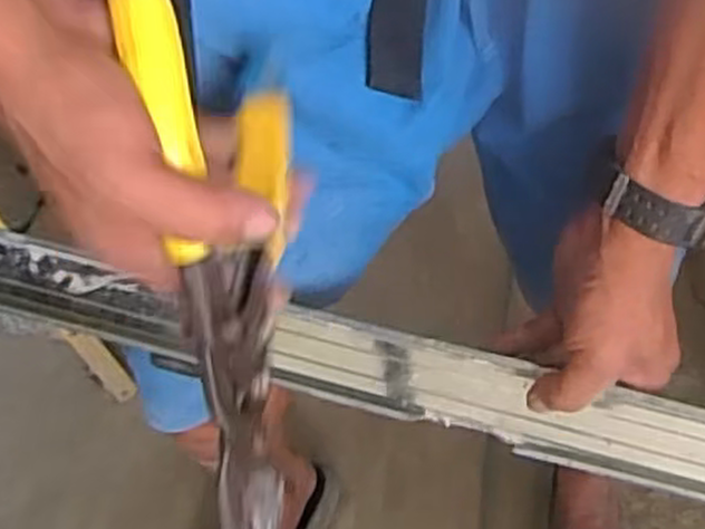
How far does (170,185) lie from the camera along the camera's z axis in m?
0.328

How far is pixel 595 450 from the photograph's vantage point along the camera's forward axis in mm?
470

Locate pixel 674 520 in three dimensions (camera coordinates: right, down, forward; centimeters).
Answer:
(39.5, 31.4, 96.8)

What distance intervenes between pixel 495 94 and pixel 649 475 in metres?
0.244

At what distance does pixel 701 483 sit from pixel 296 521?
2.010 ft

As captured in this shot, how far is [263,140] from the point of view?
1.434 ft

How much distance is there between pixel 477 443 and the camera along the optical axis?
3.520 feet

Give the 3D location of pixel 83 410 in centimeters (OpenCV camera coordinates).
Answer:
(-34.9, 19.9, 121.9)

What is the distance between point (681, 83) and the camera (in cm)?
36.9

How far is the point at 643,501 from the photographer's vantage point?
98.9 centimetres

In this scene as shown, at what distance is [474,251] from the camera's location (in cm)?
124.1

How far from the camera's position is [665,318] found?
438 mm

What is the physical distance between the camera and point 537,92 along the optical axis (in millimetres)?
482

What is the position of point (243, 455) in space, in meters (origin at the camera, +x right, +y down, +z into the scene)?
(-0.044, 0.084, 0.382)
